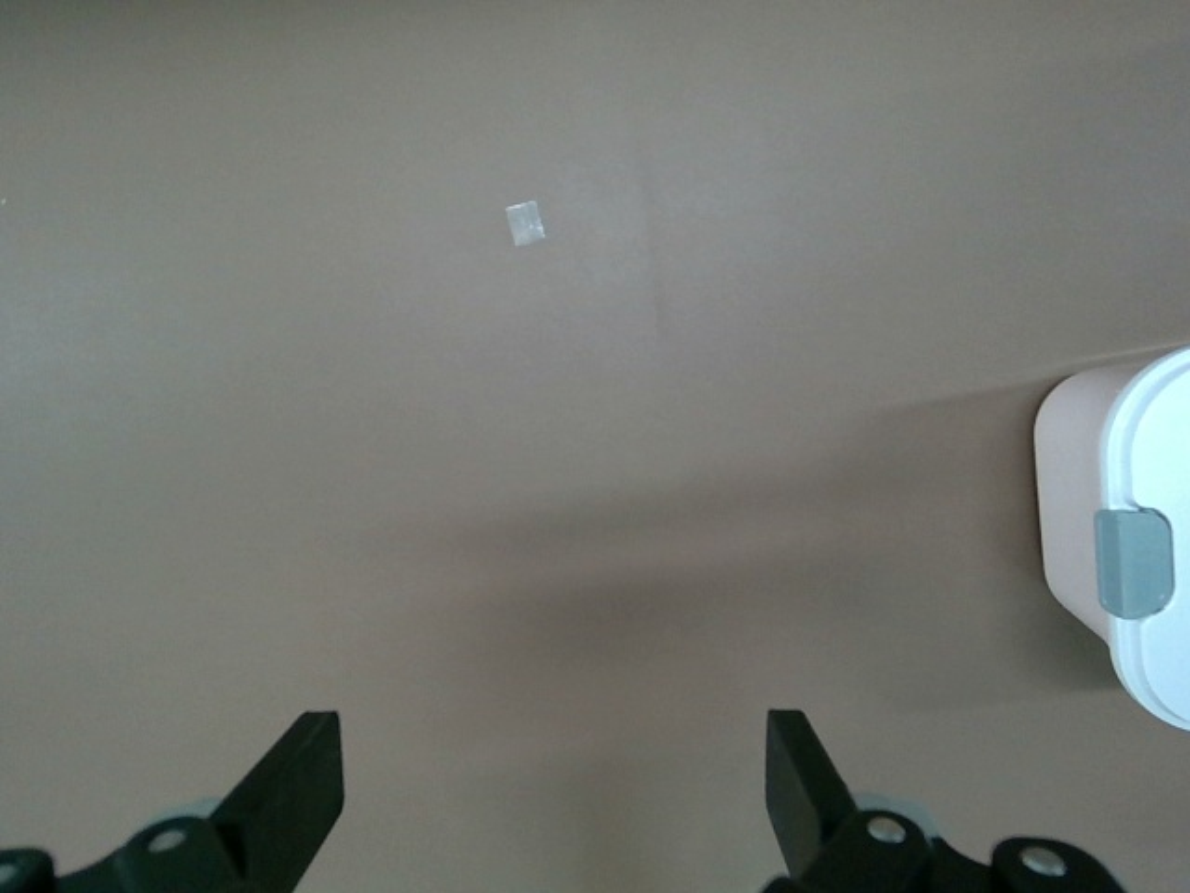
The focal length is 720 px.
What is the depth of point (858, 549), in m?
0.571
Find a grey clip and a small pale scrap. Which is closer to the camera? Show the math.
Grey clip: at (1135, 540), depth: about 40.4 cm
Small pale scrap: at (527, 224), depth: about 53.7 cm
Compare the depths: 40.4 < 53.7
Answer: grey clip
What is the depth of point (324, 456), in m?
0.582
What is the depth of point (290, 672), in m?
0.623
